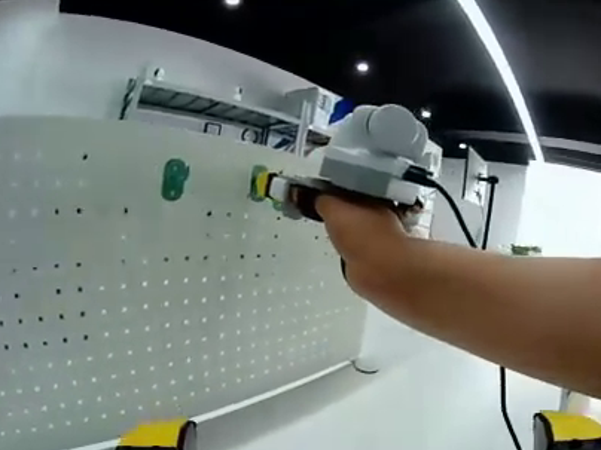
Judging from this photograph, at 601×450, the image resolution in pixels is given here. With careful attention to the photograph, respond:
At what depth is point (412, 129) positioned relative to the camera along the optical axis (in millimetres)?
216

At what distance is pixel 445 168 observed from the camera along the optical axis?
5.297 m

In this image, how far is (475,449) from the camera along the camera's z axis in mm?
309

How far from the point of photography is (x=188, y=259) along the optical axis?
0.346 m

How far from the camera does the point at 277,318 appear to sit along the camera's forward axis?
447 mm

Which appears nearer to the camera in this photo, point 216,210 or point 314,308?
point 216,210

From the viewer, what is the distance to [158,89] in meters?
1.940

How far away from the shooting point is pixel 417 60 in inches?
121.55

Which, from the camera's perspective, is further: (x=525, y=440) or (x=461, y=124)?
(x=461, y=124)

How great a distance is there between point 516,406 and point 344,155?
0.549 metres

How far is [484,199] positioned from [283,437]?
7.774 feet

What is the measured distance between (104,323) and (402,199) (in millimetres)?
322

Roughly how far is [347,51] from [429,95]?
1.489 meters

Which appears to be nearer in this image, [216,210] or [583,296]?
[583,296]

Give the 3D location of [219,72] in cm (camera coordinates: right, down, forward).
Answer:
(-84.4, -150.8, 276.8)

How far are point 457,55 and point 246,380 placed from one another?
140.71 inches

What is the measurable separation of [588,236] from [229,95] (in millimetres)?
5600

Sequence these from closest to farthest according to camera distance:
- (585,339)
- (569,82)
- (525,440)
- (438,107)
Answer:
(585,339) → (525,440) → (569,82) → (438,107)

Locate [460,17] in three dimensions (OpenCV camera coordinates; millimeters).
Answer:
(1271, -1954, 2101)

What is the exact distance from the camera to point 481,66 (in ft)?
9.187

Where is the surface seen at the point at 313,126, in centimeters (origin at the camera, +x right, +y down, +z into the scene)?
(9.4, -94.6, 293.2)

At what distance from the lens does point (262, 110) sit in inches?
102.57

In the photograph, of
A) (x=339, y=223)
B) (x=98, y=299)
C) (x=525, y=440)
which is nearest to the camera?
(x=339, y=223)
